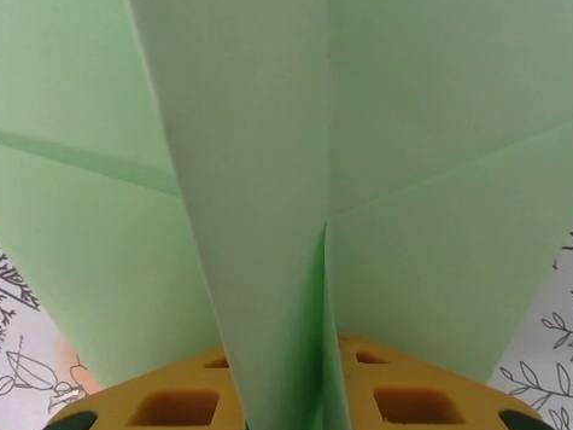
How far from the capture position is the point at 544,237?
88mm

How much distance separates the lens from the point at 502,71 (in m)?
0.08

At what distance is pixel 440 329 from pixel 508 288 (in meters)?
0.01

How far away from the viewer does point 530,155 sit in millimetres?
84

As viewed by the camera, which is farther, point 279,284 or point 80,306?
point 80,306

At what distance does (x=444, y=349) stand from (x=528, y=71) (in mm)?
53

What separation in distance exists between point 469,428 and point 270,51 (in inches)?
2.26

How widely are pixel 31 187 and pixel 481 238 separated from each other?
8.4cm

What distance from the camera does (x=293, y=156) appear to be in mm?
74

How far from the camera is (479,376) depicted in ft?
0.31

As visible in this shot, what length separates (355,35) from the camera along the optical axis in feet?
0.27

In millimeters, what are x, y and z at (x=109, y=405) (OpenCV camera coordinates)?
(-25, 27, 69)

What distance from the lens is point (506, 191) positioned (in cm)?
8.5

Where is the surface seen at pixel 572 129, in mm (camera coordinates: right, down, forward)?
(51, -15, 83)

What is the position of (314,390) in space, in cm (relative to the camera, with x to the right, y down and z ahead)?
(0.5, 3.0, 8.3)

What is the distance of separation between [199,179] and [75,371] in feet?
0.22

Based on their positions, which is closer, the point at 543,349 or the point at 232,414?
the point at 232,414

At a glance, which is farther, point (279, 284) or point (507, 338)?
point (507, 338)

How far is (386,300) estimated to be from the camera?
0.09m

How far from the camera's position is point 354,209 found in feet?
0.28
